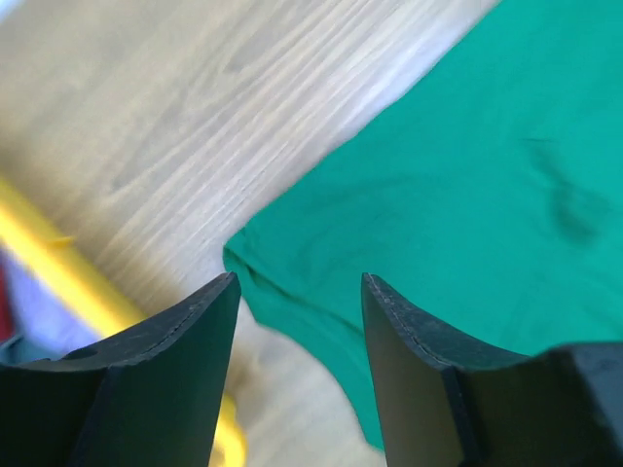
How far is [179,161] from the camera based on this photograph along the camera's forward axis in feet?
0.925

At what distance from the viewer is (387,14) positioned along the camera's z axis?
0.922 ft

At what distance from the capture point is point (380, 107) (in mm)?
284

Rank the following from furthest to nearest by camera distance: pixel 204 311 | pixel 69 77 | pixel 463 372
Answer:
pixel 69 77 > pixel 204 311 > pixel 463 372

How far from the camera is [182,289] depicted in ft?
0.940

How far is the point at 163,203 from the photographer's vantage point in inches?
11.15

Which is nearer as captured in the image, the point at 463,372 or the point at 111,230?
the point at 463,372

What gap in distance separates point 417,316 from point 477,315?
219mm

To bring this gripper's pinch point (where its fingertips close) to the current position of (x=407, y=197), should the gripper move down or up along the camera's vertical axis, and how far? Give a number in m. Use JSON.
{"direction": "up", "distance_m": 0.047}

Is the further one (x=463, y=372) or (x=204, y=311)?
(x=204, y=311)

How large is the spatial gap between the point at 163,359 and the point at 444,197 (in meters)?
0.249

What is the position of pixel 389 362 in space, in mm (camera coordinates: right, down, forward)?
(20, 32, 99)

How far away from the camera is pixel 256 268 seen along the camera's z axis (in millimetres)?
276

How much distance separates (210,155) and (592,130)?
28.9 centimetres

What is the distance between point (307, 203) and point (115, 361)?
0.221 m

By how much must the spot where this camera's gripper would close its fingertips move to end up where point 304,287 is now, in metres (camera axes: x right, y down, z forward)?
(-0.002, 0.019, 0.128)

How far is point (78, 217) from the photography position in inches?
11.08

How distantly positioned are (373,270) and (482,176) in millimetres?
108

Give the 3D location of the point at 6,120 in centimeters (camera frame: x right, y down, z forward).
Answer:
(-22.6, -8.7, 27.7)

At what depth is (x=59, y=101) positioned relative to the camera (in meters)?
0.278

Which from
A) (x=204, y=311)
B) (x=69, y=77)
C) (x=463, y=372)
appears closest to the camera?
(x=463, y=372)

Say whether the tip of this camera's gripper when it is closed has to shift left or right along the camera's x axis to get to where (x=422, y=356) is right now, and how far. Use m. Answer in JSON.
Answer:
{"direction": "right", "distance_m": 0.026}

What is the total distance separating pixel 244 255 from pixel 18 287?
0.144 meters

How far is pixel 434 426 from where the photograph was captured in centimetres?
6.4

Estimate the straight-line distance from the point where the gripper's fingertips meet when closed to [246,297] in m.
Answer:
0.144

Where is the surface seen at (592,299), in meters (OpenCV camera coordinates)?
(0.216, 0.047, 0.292)

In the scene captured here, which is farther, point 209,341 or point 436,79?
point 436,79
